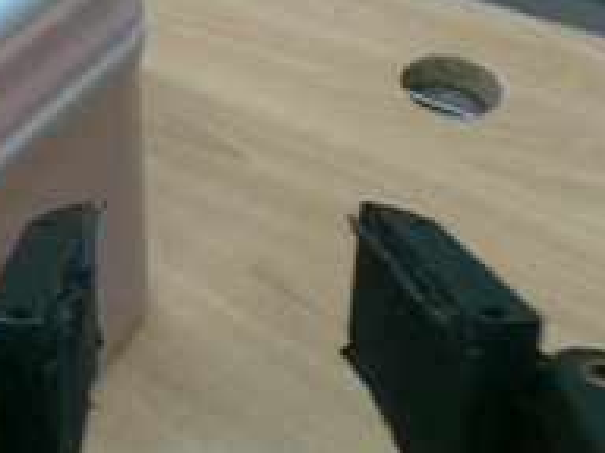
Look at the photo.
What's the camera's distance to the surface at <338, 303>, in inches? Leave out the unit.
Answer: 10.8
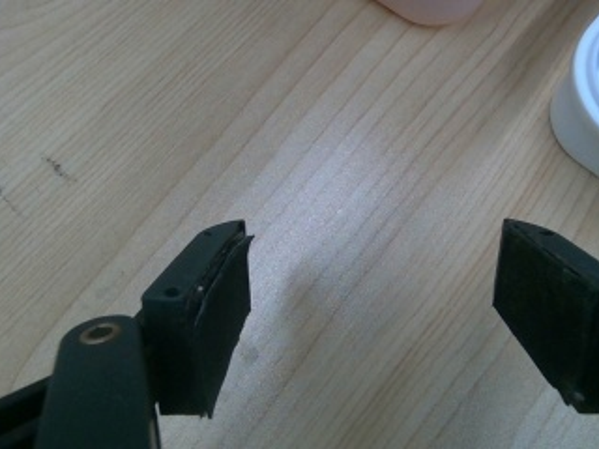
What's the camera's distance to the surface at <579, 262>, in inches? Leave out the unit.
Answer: 2.8
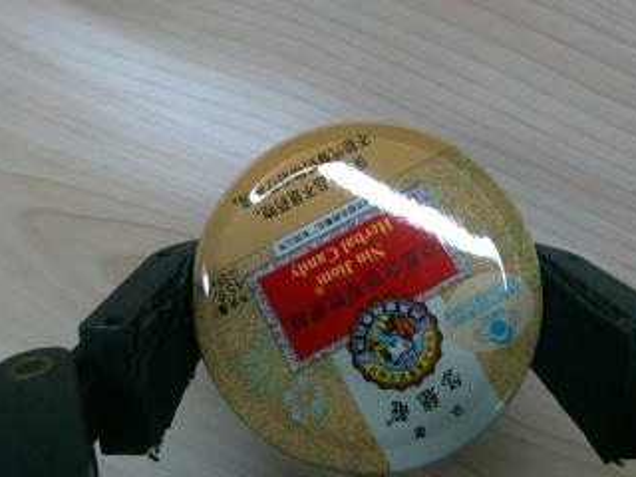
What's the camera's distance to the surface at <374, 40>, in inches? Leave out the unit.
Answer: 5.2
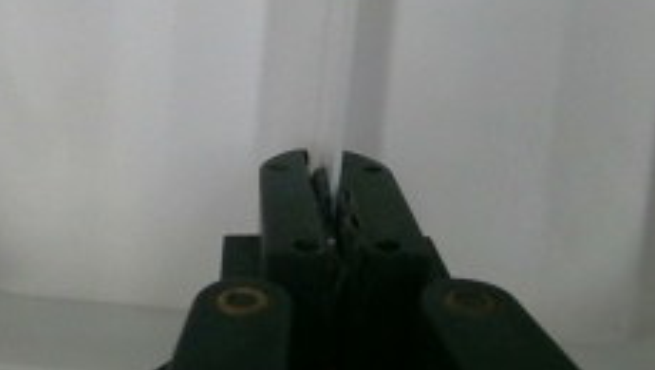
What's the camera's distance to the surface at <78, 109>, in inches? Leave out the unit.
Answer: 6.7
